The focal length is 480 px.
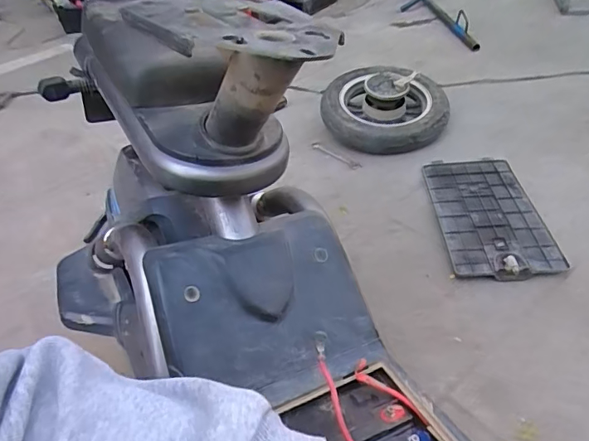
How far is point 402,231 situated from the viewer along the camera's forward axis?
109.3cm

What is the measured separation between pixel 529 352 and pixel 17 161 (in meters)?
1.507

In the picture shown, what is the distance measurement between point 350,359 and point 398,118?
1.015m

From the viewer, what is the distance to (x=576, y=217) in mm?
1059

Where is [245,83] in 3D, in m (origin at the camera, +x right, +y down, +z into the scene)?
(-0.038, -0.109, 0.384)

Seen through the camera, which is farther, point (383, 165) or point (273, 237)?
point (383, 165)

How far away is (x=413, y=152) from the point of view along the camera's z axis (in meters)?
1.318

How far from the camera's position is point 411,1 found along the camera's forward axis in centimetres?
229.4

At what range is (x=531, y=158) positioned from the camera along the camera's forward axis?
4.157ft

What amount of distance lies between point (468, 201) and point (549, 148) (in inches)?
13.78

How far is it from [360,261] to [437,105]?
1.995 feet

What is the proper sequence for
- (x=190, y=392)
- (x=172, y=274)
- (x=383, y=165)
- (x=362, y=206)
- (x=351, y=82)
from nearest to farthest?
(x=190, y=392) < (x=172, y=274) < (x=362, y=206) < (x=383, y=165) < (x=351, y=82)

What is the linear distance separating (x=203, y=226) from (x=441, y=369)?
0.477 meters

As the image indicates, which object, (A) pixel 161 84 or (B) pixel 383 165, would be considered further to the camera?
(B) pixel 383 165

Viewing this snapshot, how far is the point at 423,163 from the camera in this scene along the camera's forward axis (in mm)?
1277

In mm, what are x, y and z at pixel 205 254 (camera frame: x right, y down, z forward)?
(-90, 34, 489)

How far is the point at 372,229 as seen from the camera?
1.112 m

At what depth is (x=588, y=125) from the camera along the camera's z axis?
1.336 m

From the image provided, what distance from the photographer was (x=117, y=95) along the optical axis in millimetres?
548

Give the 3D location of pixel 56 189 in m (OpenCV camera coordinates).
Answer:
(-0.665, -0.087, 1.355)

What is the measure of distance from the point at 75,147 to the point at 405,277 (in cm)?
113.4

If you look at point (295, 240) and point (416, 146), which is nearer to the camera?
point (295, 240)

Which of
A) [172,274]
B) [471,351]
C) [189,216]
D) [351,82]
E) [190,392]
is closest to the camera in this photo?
[190,392]
